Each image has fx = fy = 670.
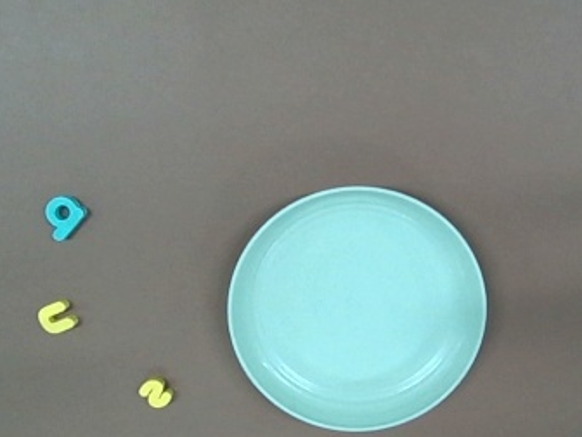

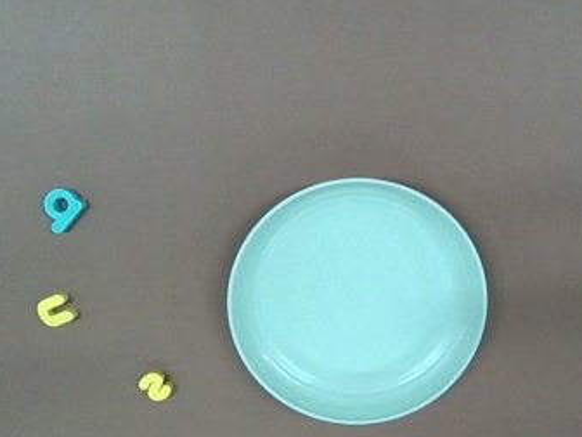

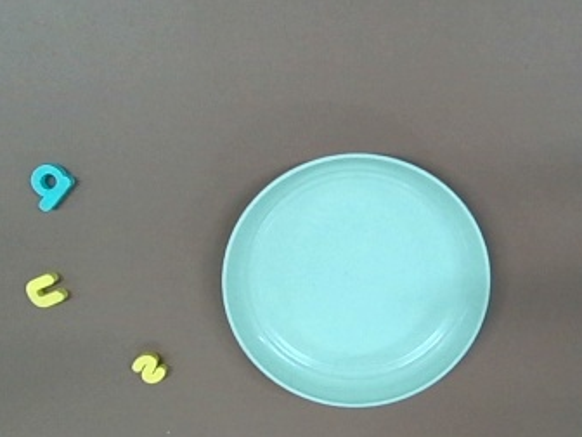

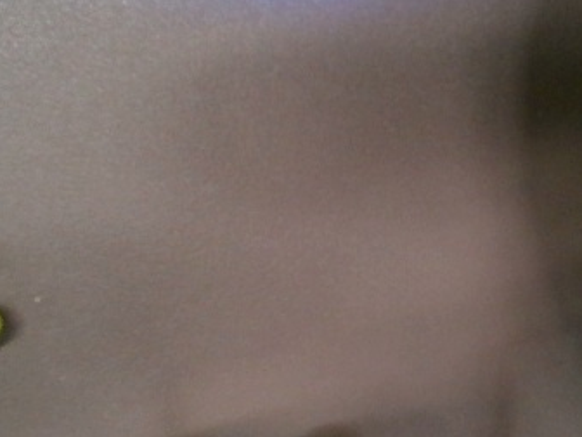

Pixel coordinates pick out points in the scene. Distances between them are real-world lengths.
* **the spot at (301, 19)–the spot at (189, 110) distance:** 27 millimeters.
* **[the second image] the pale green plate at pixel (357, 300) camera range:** 529 millimeters.
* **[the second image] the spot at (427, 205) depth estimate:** 494 millimeters.
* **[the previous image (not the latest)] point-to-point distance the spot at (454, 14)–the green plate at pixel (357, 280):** 205 millimeters.
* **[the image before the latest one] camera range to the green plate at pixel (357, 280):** 515 millimeters.
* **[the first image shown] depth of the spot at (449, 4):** 484 millimeters.
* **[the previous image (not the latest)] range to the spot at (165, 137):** 504 millimeters.
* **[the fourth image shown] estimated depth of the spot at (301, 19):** 125 millimeters.
